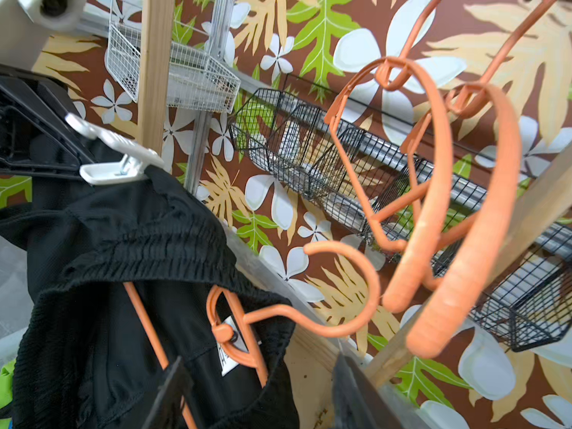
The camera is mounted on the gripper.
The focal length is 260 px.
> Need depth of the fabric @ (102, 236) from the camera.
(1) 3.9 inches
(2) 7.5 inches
2
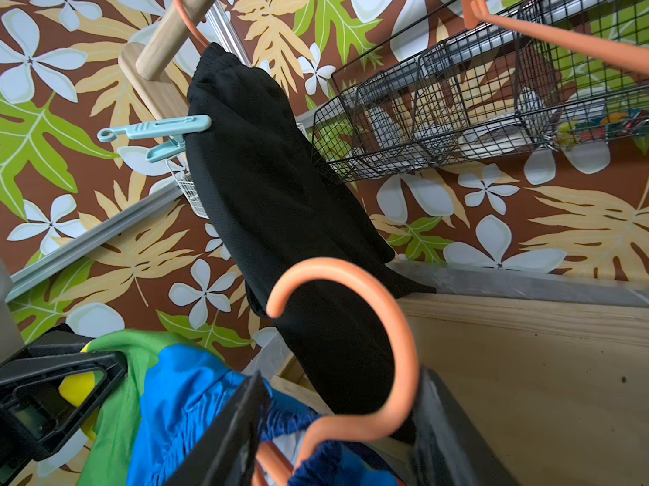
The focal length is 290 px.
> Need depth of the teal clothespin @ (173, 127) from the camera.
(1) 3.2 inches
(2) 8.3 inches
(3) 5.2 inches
2
